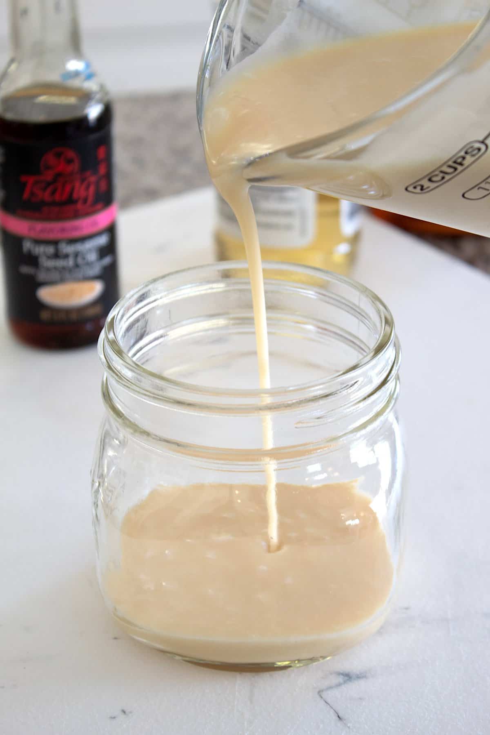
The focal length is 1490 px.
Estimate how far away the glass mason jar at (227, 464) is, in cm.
41.4
